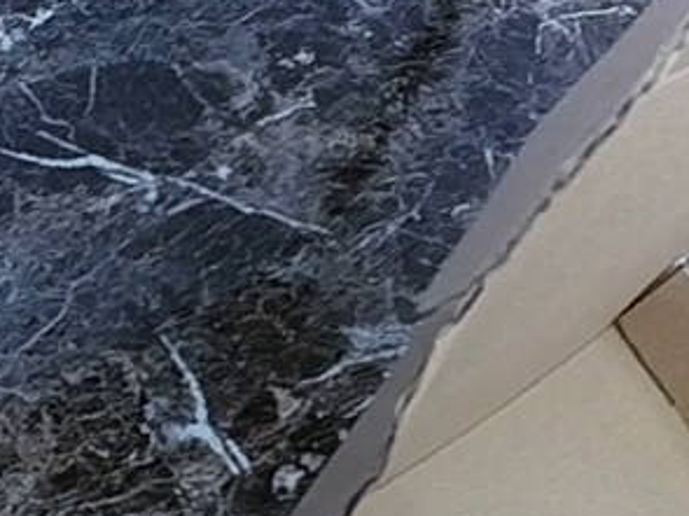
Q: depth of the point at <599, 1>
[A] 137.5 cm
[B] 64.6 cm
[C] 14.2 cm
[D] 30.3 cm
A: [B]
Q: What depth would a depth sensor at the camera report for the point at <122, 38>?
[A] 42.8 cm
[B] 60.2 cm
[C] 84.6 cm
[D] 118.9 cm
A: [A]
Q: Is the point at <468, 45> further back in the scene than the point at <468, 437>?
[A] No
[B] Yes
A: [B]
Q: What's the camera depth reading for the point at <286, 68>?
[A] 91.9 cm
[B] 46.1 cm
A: [B]
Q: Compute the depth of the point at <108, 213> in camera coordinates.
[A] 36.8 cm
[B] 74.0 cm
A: [A]
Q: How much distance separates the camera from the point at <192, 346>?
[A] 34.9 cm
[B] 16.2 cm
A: [A]
